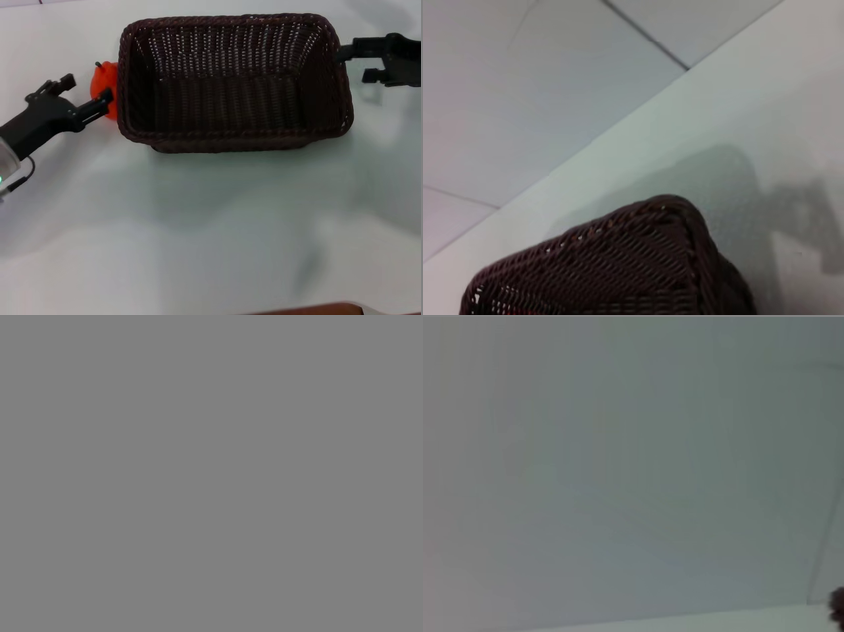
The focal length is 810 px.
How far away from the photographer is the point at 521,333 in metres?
0.45

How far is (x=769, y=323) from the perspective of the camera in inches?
19.64

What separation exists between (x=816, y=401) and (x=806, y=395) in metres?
0.01

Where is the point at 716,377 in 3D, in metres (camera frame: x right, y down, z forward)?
(0.052, -0.060, 0.503)

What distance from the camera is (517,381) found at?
46.0cm

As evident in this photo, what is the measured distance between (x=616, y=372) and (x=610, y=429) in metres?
0.04

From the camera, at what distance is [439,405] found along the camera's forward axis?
45.1 cm

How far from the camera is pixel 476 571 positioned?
0.51 metres

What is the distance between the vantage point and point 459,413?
457mm

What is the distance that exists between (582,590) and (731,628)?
4.64 inches

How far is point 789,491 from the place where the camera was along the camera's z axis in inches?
22.26

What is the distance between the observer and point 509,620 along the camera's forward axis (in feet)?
1.75

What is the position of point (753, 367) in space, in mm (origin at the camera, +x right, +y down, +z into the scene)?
(76, -68, 509)

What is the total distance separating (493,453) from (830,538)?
10.42 inches

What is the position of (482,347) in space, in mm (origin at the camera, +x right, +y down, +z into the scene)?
(-81, -69, 444)

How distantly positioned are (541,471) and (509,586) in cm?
8.2

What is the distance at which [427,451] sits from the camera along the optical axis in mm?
460

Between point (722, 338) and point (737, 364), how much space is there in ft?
0.07
